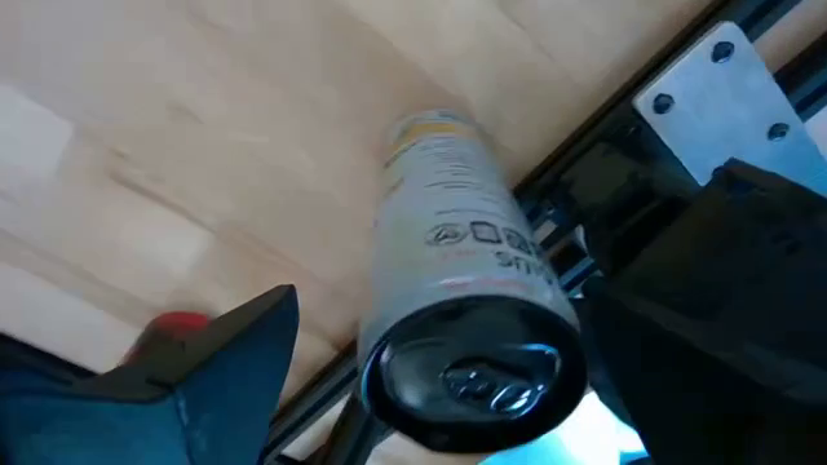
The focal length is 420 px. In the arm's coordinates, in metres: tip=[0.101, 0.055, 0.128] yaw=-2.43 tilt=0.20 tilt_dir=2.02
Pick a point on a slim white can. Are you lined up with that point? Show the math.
Slim white can: pixel (468, 310)
Where the gripper would land: (455, 306)
Error right in the image ≈ 0.001 m
Error up in the image ≈ 0.011 m
Image right, in the arm's axes = (cos(yaw), sin(yaw)) = (cos(-2.43), sin(-2.43)) = (-0.757, -0.653)
Image up, in the arm's axes = (-sin(yaw), cos(yaw)) = (0.653, -0.757)
Move = error right × image right + error up × image up = 0.001 × (-0.757, -0.653) + 0.011 × (0.653, -0.757) = (0.006, -0.009) m
Target = tip + move = (0.101, 0.055) + (0.006, -0.009) = (0.107, 0.046) m
Distance to move = √(0.006² + (-0.009)²) = 0.011 m
Lined up (within 0.02 m)? 0.011 < 0.02, so yes
